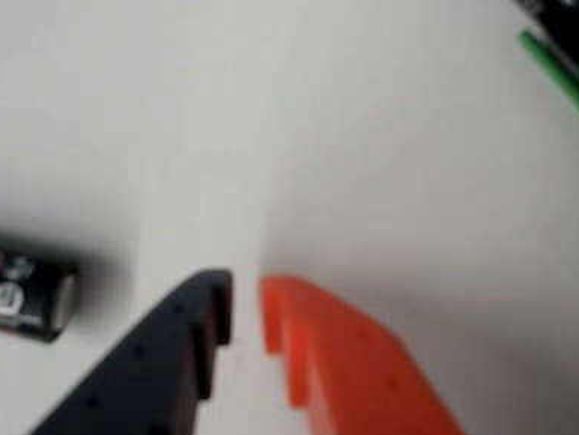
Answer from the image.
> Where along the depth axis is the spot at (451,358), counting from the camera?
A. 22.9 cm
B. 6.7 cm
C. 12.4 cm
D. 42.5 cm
C. 12.4 cm
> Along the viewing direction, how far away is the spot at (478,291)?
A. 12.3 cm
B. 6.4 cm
A. 12.3 cm
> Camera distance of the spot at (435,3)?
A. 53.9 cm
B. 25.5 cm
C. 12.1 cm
C. 12.1 cm
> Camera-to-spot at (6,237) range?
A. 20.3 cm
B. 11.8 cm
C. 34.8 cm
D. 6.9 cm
B. 11.8 cm
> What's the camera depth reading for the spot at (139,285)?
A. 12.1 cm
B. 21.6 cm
A. 12.1 cm
